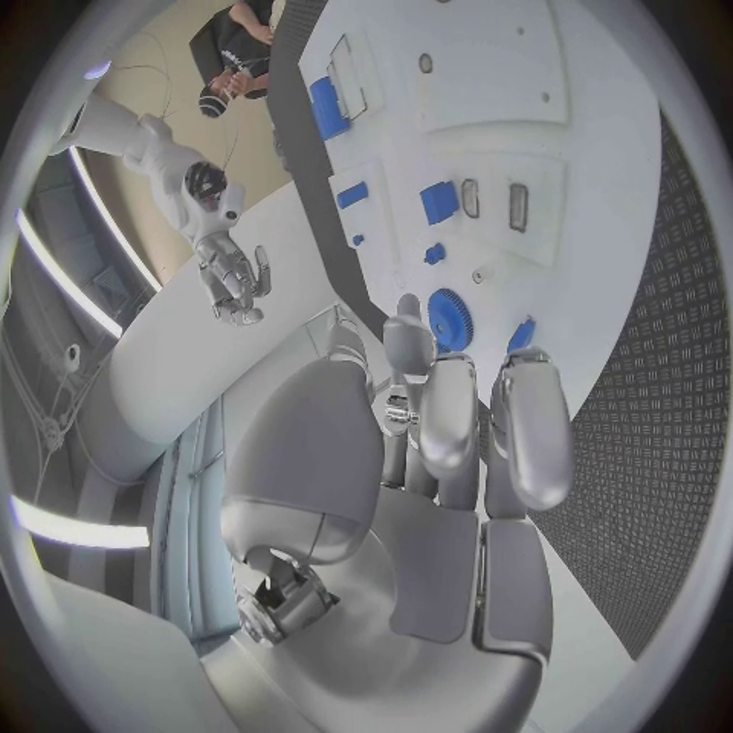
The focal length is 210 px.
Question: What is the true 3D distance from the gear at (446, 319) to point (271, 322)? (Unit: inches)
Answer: 66.3 inches

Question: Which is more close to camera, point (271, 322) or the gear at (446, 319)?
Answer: the gear at (446, 319)

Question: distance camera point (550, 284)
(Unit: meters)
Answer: 0.098 meters

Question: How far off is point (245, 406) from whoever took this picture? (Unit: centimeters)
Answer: 142.7 centimeters

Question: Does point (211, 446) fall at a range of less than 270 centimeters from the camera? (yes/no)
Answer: yes

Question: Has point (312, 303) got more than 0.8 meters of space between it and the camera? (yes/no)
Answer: yes

